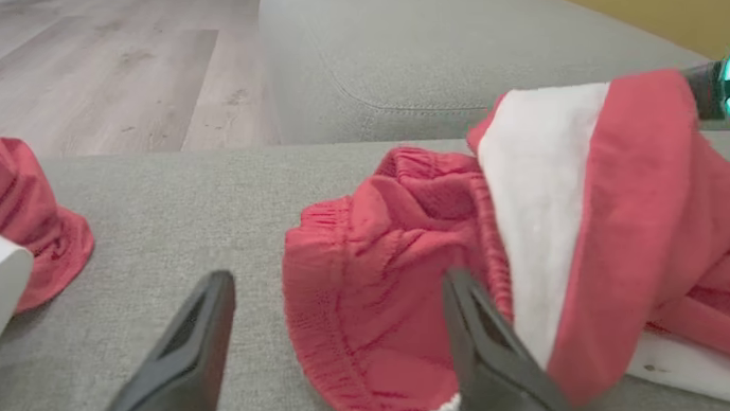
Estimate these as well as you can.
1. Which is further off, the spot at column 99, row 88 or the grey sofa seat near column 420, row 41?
spot at column 99, row 88
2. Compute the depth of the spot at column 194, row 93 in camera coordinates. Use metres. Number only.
1.501
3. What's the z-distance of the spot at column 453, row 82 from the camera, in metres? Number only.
0.578
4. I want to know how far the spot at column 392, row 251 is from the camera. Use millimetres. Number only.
153
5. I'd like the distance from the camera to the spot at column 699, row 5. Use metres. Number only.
0.828
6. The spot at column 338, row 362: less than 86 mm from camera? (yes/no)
no
